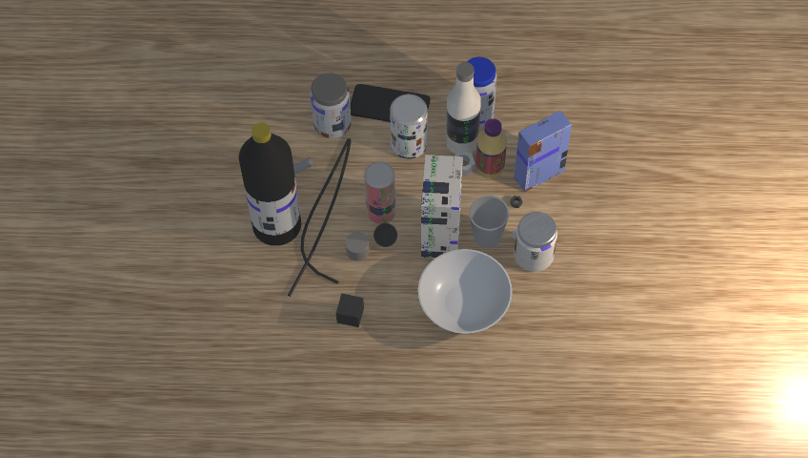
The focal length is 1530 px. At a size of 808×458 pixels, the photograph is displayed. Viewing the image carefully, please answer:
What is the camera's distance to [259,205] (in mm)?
2612

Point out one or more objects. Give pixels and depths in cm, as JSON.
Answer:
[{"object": "box", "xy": [440, 204], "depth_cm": 255.7}, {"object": "cube", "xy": [350, 310], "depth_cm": 262.4}]

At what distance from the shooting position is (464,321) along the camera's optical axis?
2651mm

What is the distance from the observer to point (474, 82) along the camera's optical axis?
8.929 ft

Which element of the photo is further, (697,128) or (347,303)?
(697,128)

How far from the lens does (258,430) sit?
100.84 inches

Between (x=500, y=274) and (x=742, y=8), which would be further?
(x=742, y=8)

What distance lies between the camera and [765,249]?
2.717m

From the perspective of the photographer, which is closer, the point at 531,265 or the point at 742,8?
the point at 531,265

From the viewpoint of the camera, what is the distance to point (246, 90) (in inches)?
113.95

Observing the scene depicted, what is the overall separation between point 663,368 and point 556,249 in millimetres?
287

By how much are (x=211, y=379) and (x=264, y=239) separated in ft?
0.899

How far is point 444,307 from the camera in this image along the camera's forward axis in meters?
2.664

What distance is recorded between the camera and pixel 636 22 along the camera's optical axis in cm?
296.1

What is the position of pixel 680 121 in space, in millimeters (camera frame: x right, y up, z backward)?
(514, 199, -2849)

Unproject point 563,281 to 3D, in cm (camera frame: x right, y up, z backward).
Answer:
(28.0, -9.3, -269.0)

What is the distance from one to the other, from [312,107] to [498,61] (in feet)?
1.262

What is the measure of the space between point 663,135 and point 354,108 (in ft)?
1.884
